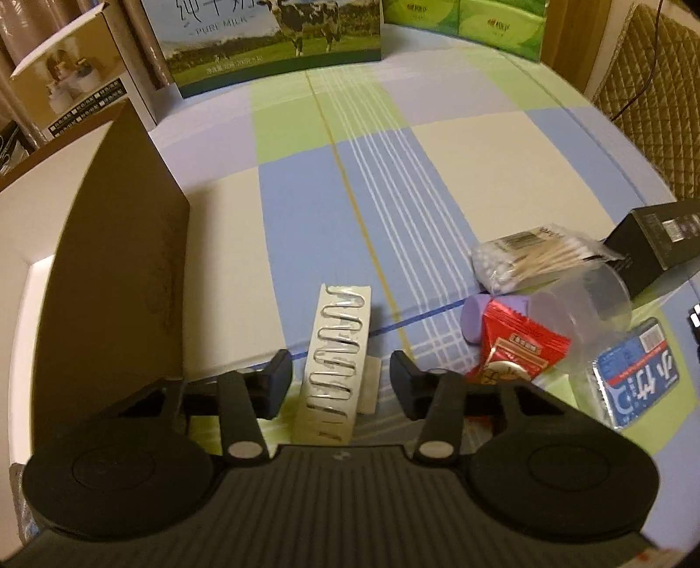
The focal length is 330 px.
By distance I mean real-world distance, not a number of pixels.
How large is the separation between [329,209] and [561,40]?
749 millimetres

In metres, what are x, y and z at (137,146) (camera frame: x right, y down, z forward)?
(-0.132, -0.085, 0.168)

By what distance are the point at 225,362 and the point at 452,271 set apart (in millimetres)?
156

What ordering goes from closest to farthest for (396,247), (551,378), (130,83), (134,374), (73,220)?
1. (73,220)
2. (134,374)
3. (551,378)
4. (396,247)
5. (130,83)

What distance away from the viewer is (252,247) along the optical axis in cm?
22.7

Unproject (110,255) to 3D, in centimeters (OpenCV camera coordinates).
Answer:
(-11.6, -1.1, 13.3)

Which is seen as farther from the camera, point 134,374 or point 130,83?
point 130,83

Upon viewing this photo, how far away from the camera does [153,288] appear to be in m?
0.174

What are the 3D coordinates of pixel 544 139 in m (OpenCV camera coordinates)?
(0.205, -0.140, 0.261)

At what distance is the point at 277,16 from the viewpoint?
0.276 m

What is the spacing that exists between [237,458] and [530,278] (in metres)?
0.167

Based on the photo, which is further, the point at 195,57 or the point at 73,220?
the point at 195,57

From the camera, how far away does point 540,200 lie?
0.743 feet

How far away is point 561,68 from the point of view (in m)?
0.540

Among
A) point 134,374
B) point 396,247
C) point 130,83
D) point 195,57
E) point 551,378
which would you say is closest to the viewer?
point 134,374

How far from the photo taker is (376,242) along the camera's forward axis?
0.724 ft

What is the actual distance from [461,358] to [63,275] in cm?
20.8

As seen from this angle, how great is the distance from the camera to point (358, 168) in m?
0.254

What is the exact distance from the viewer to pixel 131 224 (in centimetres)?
15.7

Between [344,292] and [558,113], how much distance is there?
340 mm

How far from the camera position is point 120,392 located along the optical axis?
117 millimetres

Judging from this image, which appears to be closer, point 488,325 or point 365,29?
point 488,325

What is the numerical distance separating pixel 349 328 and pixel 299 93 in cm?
28.7
